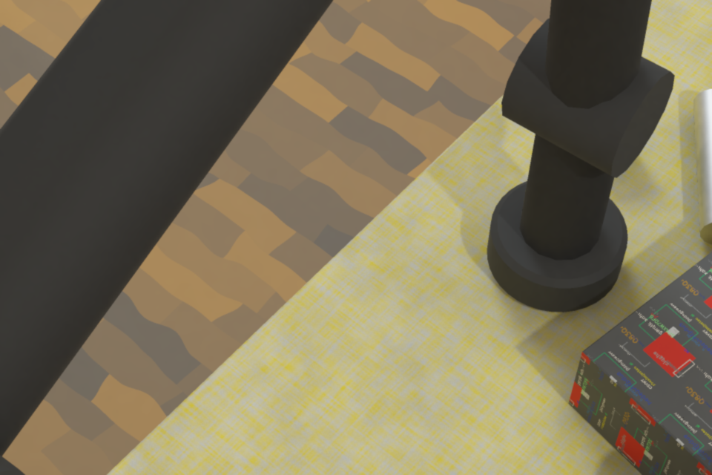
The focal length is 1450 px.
Tell me whether the spot at pixel (x=280, y=332) is closer to the camera than the spot at pixel (x=328, y=67).
yes

At what distance from the camera does the spot at pixel (x=660, y=333) appear?
approx. 824 mm

how far away is the spot at pixel (x=660, y=333) from the spot at pixel (x=613, y=124)
approx. 135 mm

So which is further, the spot at pixel (x=613, y=124) or the spot at pixel (x=301, y=357)?
the spot at pixel (x=301, y=357)

How far away from the viewer does the spot at pixel (x=640, y=429) sit?
approx. 812 mm

